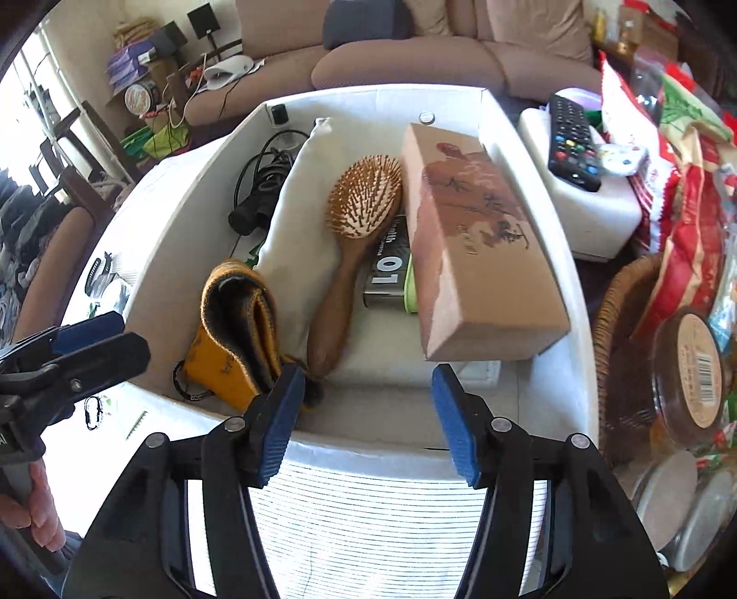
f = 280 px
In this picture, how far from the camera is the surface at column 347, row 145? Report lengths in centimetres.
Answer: 28.6 centimetres
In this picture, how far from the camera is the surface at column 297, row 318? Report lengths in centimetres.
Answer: 19.7 centimetres
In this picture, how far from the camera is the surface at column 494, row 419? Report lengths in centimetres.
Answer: 7.8 centimetres
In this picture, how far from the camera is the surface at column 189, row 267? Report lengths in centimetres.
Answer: 23.5 centimetres
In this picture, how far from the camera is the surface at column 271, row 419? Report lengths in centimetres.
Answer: 8.1 centimetres
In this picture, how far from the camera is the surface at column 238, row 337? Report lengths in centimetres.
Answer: 15.6 centimetres
